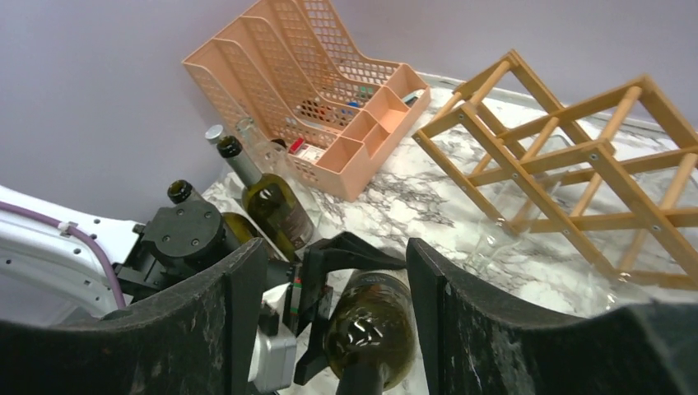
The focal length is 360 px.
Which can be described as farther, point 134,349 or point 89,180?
point 89,180

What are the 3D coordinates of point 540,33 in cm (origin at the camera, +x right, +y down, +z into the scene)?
(34.7, -30.5, 64.7)

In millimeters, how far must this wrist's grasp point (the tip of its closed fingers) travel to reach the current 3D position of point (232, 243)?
195

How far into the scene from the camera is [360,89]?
2.674 ft

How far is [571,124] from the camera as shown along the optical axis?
0.482 metres

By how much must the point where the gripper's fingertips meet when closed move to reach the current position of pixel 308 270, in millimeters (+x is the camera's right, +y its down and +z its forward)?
(-31, 40, 151)

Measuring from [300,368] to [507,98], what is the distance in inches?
27.33

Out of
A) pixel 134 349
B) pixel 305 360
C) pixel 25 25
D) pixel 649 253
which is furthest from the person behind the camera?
pixel 25 25

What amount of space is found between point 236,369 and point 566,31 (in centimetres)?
73.8

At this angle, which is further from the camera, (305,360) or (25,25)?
(25,25)

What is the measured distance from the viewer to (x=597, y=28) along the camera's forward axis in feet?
1.913

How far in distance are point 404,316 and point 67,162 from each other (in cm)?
70.2

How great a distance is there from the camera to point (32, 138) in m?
0.608

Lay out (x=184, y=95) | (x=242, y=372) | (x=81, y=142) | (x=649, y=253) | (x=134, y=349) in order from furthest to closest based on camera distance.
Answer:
(x=184, y=95)
(x=81, y=142)
(x=649, y=253)
(x=242, y=372)
(x=134, y=349)

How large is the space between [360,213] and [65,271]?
45.1cm

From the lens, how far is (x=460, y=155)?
2.310 feet

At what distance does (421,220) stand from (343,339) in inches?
15.75

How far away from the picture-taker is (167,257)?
289mm

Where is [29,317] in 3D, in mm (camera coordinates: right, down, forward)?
(-644, 235, 707)

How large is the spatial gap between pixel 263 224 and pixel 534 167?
1.205ft

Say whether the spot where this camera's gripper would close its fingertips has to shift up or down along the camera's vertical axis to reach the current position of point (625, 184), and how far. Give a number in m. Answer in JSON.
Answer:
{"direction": "up", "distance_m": 0.034}

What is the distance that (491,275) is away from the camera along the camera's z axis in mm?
544

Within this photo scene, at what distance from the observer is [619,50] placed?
586 millimetres

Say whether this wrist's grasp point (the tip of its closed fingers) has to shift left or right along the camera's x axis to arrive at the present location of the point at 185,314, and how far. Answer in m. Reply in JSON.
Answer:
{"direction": "left", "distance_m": 0.030}

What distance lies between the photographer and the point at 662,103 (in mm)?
393

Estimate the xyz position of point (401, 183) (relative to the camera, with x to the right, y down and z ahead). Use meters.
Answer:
(0.099, -0.031, 0.701)
